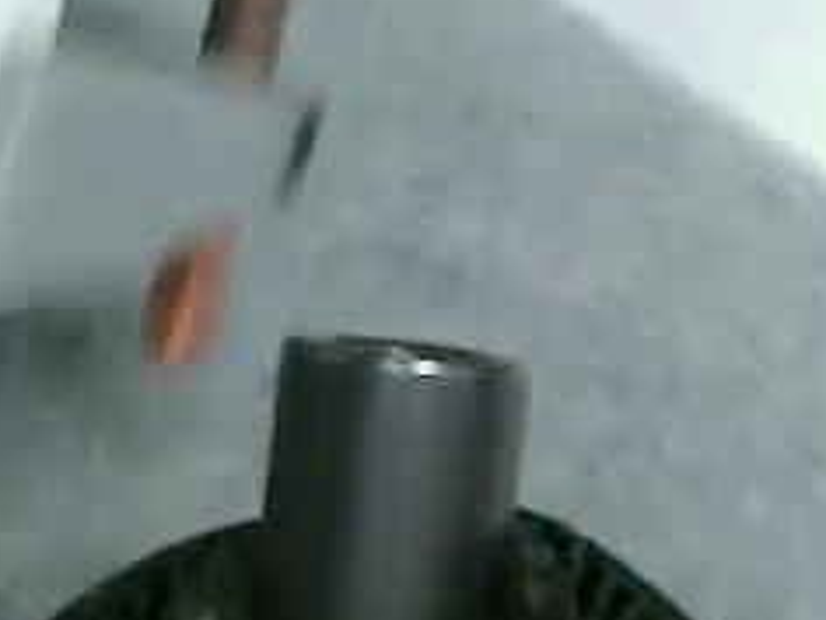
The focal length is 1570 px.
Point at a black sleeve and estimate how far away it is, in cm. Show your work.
Position in the image: (369, 569)
Endpoints: (248, 587), (499, 616)
Apparent span = sqrt((499 - 248)^2 + (616 - 587)^2) = 253 px
Real span: about 1.9 cm
Distance = focal length * real span / apparent span = 1570 * 1.9 / 253 = 11.8 cm
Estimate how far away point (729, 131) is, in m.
0.53
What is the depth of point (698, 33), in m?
0.55
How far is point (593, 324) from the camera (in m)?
0.40
